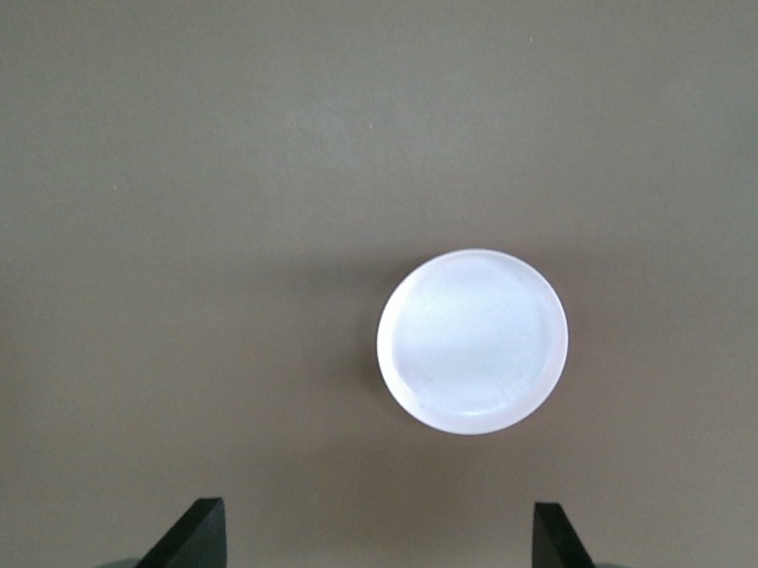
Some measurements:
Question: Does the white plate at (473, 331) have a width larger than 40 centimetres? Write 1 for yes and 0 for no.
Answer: 0

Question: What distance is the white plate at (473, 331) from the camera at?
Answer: 518 millimetres.

